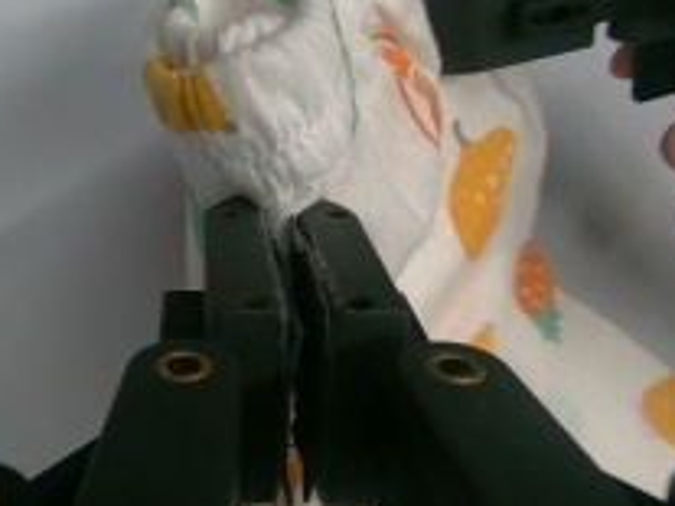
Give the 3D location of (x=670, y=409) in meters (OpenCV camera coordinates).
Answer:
(0.099, 0.047, 0.240)

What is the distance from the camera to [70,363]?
0.14 metres

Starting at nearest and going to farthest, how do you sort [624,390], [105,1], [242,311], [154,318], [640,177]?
[242,311], [154,318], [105,1], [624,390], [640,177]

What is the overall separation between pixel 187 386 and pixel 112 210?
106 mm

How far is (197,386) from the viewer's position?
0.07 meters

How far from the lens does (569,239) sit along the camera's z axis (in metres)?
0.26

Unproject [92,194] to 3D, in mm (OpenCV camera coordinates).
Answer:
(-59, -14, 162)

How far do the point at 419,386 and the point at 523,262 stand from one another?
0.17 m

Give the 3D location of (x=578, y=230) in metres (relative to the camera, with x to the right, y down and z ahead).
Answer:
(0.084, -0.009, 0.269)

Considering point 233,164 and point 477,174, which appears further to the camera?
point 477,174

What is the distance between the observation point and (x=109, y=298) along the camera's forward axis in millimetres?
153

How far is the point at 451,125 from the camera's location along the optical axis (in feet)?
0.55

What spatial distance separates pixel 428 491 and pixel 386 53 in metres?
0.10

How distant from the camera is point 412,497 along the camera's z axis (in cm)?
7.3

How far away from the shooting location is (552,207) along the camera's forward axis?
0.27m

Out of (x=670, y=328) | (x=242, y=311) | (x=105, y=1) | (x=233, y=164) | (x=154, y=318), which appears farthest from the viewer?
(x=670, y=328)

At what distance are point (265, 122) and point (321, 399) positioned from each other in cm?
3.9

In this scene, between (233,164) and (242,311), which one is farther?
(233,164)

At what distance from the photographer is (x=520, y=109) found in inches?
7.40

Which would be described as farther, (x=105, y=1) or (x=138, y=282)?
(x=105, y=1)

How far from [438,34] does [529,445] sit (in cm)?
12.0

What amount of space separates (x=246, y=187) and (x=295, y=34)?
0.079 ft

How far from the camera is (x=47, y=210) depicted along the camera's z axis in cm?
15.4
